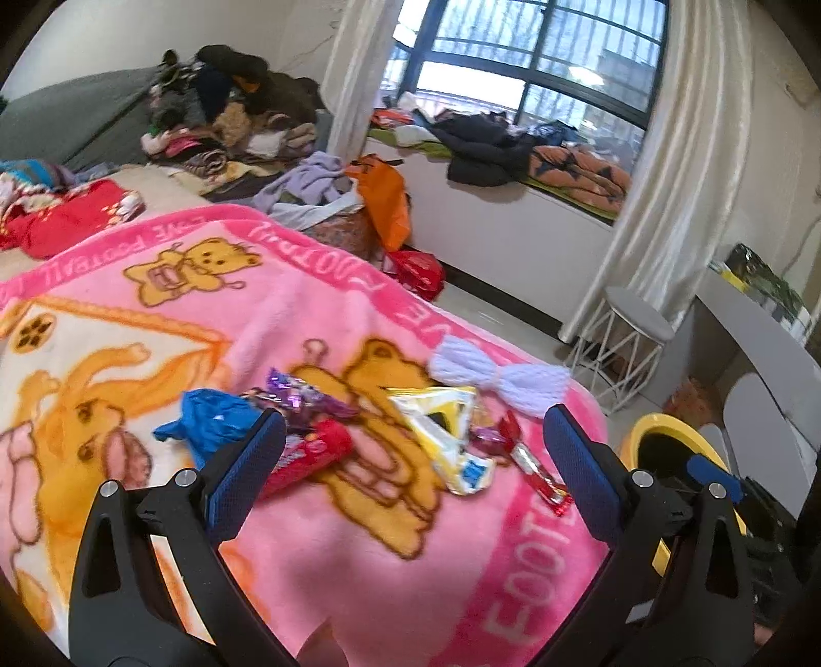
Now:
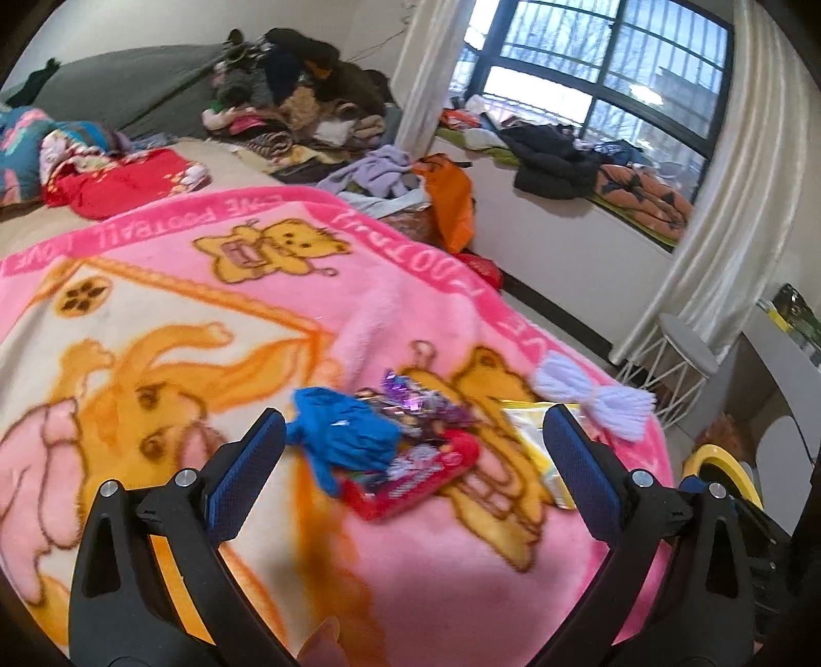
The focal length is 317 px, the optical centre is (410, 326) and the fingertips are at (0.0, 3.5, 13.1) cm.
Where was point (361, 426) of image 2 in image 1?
[230, 419]
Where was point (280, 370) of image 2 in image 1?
[185, 378]
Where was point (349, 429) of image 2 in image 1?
[220, 422]
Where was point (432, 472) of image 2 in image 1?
[294, 459]
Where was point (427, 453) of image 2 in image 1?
[292, 441]
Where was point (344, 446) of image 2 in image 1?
[213, 436]
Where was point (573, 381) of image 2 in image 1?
[473, 363]
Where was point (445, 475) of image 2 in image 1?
[310, 461]
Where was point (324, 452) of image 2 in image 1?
[201, 443]
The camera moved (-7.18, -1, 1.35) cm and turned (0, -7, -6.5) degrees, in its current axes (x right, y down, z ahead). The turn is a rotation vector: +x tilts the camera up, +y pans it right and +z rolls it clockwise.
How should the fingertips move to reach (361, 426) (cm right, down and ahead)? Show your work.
Match in image 1: (230, 419)
Lens distortion: too large to triangulate
Depth by eye: about 17.5 cm
Right of the camera: about -2.8 cm
Down from the camera: about 5.8 cm
From the fingertips = (right, down, depth) - fingertips = (-2.8, 5.8, 17.5) - (0.0, 3.5, 13.1) = (-2.8, 2.3, 4.4) cm
Between the fingers? no
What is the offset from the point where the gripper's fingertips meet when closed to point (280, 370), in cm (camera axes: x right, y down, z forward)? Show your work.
Match in image 1: (185, 378)
Lens distortion: too large to triangulate
Depth by eye: about 23.7 cm
Right of the camera: about -10.4 cm
Down from the camera: about 3.5 cm
From the fingertips = (right, down, depth) - fingertips = (-10.4, 3.5, 23.7) - (0.0, 3.5, 13.1) = (-10.4, 0.0, 10.6) cm
Between the fingers? no
